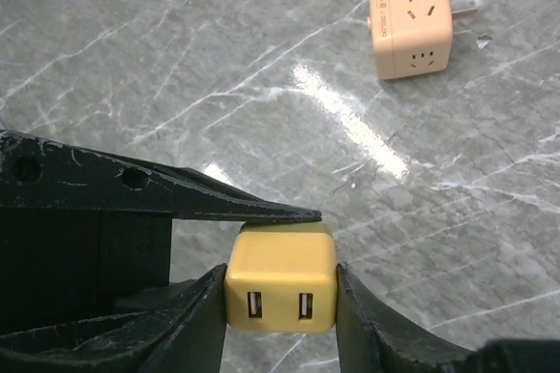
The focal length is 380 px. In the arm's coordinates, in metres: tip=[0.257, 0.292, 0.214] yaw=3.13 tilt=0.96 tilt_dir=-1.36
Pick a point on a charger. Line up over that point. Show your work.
Charger: at (280, 272)
Spot straight below the gripper: (358, 258)
Error right in the image ≈ 0.007 m (as if seen from straight overhead; perspective puts the point's pixel left of the landing spot)
Error up in the image ≈ 0.002 m
Image right, in the arm's axes = (cos(yaw), sin(yaw)) = (cos(3.13), sin(3.13)) = (-1.000, 0.012)
Image up, in the arm's axes = (-sin(yaw), cos(yaw)) = (-0.012, -1.000)
Move = error right * image right + error up * image up = 0.007 * (-1.000, 0.012) + 0.002 * (-0.012, -1.000) = (-0.007, -0.002) m
Goal = tip + move = (0.257, 0.292) + (-0.007, -0.002) = (0.250, 0.290) m
Length of the move = sqrt((-0.007)^2 + (-0.002)^2) = 0.007 m
Lined up to begin with (within 0.02 m)? 0.007 < 0.02, so yes
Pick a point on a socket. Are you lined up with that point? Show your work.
Socket: at (413, 36)
Spot straight below the gripper: (358, 258)
Error right in the image ≈ 0.051 m
Error up in the image ≈ 0.165 m
Image right, in the arm's axes = (cos(yaw), sin(yaw)) = (cos(3.13), sin(3.13)) = (-1.000, 0.012)
Image up, in the arm's axes = (-sin(yaw), cos(yaw)) = (-0.012, -1.000)
Move = error right * image right + error up * image up = 0.051 * (-1.000, 0.012) + 0.165 * (-0.012, -1.000) = (-0.053, -0.164) m
Goal = tip + move = (0.257, 0.292) + (-0.053, -0.164) = (0.204, 0.128) m
Length of the move = sqrt((-0.053)^2 + (-0.164)^2) = 0.172 m
Lined up (within 0.02 m)? 0.172 >= 0.02, so no
